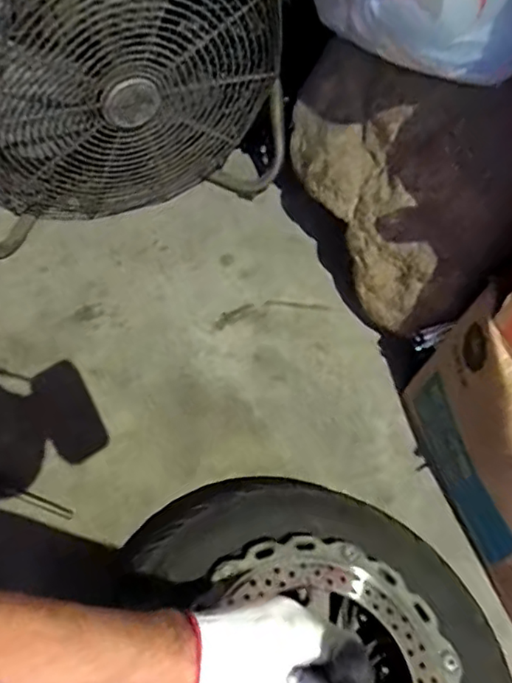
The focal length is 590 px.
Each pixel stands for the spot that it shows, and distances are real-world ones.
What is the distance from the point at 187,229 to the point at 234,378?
0.29 metres

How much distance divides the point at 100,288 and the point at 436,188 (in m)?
0.48

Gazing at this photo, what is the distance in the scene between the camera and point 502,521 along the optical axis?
63.8 cm

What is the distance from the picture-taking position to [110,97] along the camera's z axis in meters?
0.72

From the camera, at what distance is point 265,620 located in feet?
1.43

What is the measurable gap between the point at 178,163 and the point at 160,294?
0.21m

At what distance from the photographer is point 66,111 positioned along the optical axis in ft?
2.45

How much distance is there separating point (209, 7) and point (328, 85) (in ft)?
0.74

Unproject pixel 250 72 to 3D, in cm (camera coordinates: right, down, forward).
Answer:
(-0.9, -36.3, 80.8)

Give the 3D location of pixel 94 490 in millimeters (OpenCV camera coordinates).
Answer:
(-194, 178, 691)

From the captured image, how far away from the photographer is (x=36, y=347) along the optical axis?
79.3 centimetres

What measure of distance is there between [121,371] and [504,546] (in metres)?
0.50

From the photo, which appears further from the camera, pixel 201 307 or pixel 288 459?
pixel 201 307

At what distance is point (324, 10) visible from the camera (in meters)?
0.76

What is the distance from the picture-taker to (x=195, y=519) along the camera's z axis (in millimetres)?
591

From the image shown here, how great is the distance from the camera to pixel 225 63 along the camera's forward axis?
2.544 feet

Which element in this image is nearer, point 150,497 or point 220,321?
point 150,497

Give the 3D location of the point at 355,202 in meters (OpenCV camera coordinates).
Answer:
(0.135, -0.191, 0.828)

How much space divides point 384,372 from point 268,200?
0.37 metres

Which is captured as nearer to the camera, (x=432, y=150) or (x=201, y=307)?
(x=432, y=150)

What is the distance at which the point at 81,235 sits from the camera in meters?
0.92
